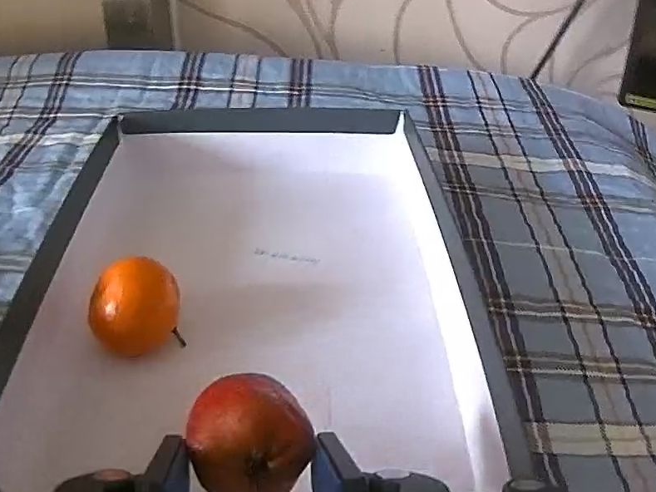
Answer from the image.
camera depth of the orange at pixel (x=136, y=295): 23 cm
width of the orange at pixel (x=136, y=295) in scene: 4 cm
depth to the red fruit at pixel (x=247, y=430): 14 cm
